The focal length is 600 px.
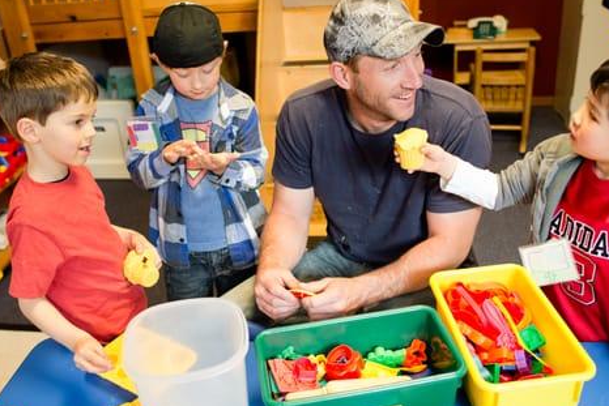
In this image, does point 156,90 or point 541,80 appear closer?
point 156,90

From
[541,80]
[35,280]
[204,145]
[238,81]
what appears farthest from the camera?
[541,80]

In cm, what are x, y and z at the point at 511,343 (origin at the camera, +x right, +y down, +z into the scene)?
(37, 25, 109)

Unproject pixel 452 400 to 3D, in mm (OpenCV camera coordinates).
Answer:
(250, 333, 1019)

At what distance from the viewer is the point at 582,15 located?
3949 mm

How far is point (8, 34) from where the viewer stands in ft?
11.5

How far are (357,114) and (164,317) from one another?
772 mm

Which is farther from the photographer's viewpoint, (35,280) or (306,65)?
(306,65)

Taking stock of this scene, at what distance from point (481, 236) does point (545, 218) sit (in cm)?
169

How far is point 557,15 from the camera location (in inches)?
176

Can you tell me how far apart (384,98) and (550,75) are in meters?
3.70

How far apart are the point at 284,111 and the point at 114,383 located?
870mm

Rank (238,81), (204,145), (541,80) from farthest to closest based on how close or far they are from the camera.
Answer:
(541,80)
(238,81)
(204,145)

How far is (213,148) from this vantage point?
1.80 meters

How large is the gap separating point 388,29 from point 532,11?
3588 millimetres

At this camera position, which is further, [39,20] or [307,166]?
[39,20]

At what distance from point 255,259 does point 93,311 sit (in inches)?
23.1

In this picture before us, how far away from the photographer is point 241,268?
1.91 metres

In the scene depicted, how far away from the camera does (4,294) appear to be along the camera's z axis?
2.84 metres

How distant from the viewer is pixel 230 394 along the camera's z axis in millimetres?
985

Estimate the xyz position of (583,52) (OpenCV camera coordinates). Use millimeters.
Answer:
(1843, -993, 4000)

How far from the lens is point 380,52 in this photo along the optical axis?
1.41 meters

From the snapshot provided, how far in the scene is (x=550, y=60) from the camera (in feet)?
15.2
